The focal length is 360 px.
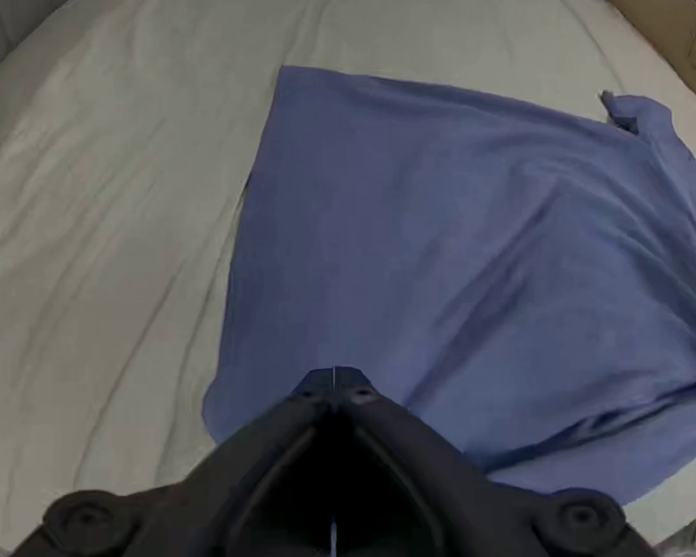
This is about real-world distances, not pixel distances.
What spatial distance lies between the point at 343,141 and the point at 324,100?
0.200 ft

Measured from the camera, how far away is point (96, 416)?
19.2 cm

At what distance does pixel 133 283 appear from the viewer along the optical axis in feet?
0.760

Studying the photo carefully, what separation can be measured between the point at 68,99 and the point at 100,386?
1.132 feet

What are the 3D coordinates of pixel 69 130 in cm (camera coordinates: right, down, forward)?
(-29.8, -14.8, 28.6)

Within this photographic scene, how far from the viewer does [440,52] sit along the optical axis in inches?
15.18

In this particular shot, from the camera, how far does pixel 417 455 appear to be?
73 mm

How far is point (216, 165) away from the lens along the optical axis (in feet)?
0.920

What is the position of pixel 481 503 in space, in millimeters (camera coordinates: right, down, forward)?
(24, 42, 56)

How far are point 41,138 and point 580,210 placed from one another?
1.850 ft

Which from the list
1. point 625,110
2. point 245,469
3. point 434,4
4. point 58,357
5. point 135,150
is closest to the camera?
point 245,469

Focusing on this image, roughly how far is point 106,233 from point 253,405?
0.178 meters

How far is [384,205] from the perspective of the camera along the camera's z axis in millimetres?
277

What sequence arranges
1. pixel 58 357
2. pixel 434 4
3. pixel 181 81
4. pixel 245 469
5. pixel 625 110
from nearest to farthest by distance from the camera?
pixel 245 469, pixel 58 357, pixel 181 81, pixel 625 110, pixel 434 4

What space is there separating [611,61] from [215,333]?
75.0 cm

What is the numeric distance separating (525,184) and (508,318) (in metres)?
0.132

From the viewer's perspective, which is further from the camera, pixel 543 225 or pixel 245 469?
pixel 543 225

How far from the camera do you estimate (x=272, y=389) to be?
215mm

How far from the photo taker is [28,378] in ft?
0.626

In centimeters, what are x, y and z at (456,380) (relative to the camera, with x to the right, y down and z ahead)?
(7.1, 6.9, 22.9)

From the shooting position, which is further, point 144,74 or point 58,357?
point 144,74

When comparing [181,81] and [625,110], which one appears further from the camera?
[625,110]

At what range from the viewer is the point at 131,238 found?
0.246 m
